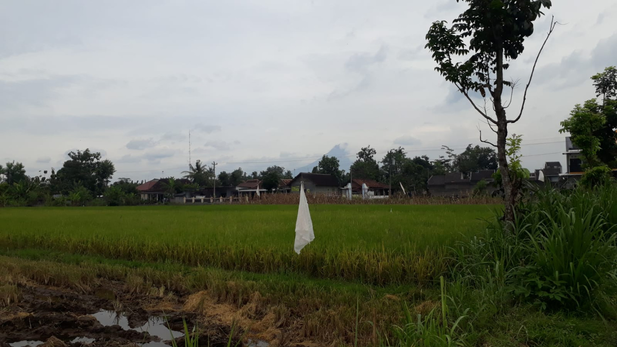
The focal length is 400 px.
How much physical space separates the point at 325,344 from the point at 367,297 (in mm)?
1088

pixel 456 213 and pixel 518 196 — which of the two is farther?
pixel 456 213

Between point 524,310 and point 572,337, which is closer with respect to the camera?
point 572,337

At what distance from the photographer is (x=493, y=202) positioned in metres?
24.6

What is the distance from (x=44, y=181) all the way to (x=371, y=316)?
163 feet

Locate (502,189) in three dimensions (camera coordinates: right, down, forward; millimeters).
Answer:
(3069, 253, 6336)

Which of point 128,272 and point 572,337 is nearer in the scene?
point 572,337

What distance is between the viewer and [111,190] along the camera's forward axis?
1430 inches

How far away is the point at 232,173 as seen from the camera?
5741 cm

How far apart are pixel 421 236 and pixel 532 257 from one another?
9.62ft

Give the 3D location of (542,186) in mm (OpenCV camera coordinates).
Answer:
(3866, 211, 6613)

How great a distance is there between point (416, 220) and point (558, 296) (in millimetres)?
6966

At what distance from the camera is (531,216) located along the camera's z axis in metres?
5.56

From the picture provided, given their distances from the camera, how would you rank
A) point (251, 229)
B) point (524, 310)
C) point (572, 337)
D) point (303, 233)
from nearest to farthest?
point (572, 337) < point (524, 310) < point (303, 233) < point (251, 229)

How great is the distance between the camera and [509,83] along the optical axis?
561cm

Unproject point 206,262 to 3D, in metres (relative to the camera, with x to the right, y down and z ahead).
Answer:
(-1.86, 1.63, 7.31)

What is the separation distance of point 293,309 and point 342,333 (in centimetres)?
85

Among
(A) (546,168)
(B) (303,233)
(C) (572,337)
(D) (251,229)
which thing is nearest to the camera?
(C) (572,337)

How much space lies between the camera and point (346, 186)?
47.6 metres

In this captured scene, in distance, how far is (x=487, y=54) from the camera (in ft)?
19.4

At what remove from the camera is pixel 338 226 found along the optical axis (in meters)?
9.88

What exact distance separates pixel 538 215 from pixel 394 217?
6724 mm

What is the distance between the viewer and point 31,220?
14625 mm
